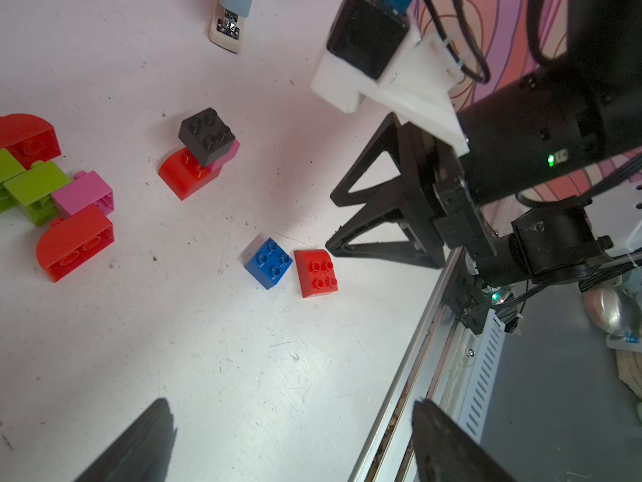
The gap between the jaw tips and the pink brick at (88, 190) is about 19.9 cm.
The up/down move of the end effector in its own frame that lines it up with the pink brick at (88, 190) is 3.0 cm up.
